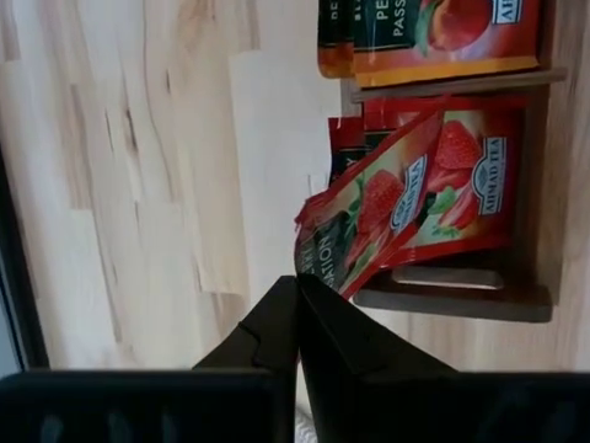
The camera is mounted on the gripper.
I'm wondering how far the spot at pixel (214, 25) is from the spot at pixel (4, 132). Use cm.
21.4cm.

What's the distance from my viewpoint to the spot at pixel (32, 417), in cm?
3.4cm.

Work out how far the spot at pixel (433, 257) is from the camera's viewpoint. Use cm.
17.4cm.

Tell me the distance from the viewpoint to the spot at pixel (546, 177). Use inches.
5.7in.

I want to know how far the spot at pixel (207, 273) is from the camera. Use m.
0.268m.

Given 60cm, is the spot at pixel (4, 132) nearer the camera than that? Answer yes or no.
Yes.

